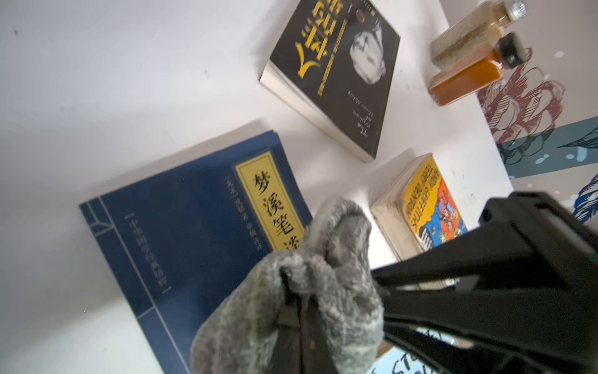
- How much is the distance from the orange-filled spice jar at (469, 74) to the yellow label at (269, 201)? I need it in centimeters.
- The distance is about 35.3 cm.
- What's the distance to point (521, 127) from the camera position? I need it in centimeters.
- Roughly 47.5 cm.
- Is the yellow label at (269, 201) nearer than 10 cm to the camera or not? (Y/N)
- N
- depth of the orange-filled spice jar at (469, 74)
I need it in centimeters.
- 31.0 cm or so.
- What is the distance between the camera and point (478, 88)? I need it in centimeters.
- About 31.6 cm from the camera.
